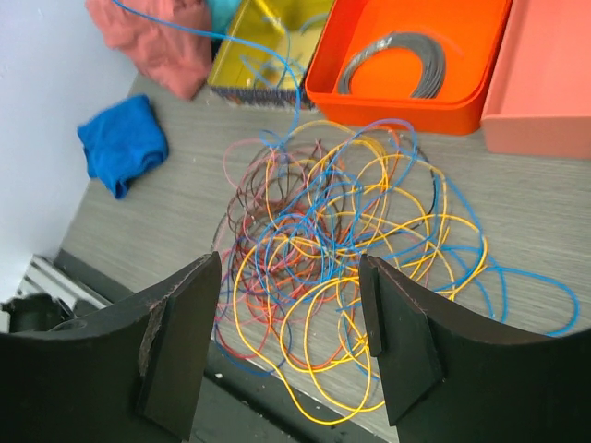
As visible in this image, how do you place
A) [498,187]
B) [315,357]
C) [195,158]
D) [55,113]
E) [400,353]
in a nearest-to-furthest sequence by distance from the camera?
[400,353] < [498,187] < [315,357] < [195,158] < [55,113]

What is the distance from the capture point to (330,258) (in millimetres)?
380

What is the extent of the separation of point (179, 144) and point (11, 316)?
0.32 metres

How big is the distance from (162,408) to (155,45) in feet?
1.93

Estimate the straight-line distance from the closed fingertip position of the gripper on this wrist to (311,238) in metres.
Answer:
0.25

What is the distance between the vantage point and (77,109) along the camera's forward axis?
704 millimetres

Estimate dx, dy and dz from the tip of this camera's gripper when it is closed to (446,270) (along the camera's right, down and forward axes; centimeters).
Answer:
(13.9, 2.7, 17.8)

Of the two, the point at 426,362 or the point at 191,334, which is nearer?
the point at 426,362

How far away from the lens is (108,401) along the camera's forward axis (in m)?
0.07

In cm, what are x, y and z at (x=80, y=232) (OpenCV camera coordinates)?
(-39.5, 2.0, 65.7)

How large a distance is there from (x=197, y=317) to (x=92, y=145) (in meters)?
0.65

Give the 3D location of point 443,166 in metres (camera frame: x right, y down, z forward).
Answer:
(0.145, -0.054, 0.357)

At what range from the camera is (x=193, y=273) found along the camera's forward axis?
11.7cm

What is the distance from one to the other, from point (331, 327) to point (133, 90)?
2.016 feet

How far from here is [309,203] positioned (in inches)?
16.23

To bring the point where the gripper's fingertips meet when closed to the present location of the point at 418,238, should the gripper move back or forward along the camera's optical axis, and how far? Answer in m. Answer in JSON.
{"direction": "forward", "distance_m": 0.198}

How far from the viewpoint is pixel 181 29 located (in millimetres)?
499

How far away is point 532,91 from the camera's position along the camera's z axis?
0.33 m

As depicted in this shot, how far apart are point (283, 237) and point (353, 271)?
0.309 feet

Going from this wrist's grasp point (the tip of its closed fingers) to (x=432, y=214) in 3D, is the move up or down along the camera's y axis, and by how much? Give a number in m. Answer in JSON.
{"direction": "up", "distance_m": 0.024}

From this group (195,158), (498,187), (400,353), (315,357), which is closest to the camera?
(400,353)

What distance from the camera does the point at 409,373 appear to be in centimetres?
9.4

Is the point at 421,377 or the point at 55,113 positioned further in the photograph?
the point at 55,113

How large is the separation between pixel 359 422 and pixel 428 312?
0.29 meters

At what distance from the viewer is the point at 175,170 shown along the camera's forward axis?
56.7cm

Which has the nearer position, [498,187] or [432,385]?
[432,385]

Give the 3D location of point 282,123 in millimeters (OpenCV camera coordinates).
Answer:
(-20, -130, 481)
